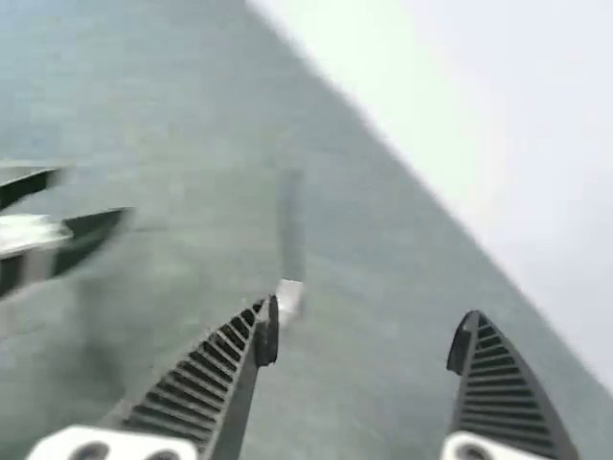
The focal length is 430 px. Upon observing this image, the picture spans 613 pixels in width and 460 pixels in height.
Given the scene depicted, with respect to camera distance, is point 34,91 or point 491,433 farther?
point 34,91

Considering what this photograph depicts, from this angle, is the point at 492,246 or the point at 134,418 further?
the point at 492,246

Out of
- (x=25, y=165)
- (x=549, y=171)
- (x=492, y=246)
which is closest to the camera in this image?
(x=25, y=165)

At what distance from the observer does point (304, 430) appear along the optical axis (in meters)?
0.343

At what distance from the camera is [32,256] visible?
21.8cm

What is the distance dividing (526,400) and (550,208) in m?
0.378

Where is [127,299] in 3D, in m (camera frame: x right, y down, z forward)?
(-0.151, 0.055, 0.347)

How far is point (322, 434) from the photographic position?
34.6 cm

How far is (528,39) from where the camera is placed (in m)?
0.358

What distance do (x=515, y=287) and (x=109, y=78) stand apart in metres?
0.482

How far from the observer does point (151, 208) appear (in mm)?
389

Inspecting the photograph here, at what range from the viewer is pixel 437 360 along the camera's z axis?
407 millimetres

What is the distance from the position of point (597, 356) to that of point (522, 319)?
8.6cm

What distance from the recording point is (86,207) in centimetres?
37.1

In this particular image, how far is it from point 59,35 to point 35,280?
0.338 meters

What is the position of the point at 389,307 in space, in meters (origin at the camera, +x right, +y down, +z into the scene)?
(0.071, 0.074, 0.418)

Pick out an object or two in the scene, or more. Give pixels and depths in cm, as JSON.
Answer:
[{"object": "blurred plug", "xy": [287, 294], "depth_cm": 39.1}]

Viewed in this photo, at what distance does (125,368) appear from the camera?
0.324 metres
